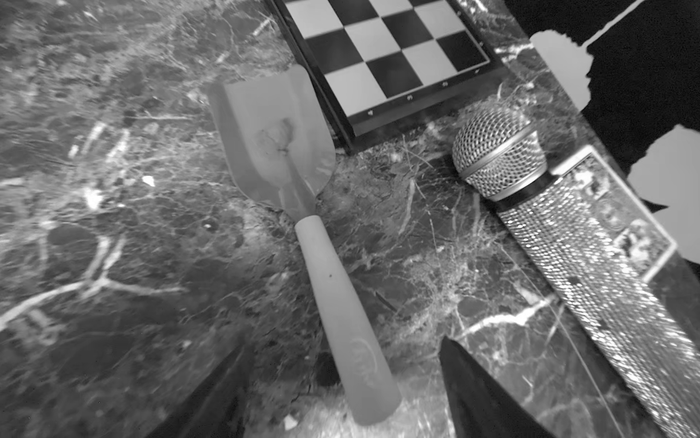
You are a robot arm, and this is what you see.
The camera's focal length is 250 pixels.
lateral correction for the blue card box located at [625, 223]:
Right.
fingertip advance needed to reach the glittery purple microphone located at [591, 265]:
5 centimetres.
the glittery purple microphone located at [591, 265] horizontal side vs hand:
Right.
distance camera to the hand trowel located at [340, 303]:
13 centimetres.
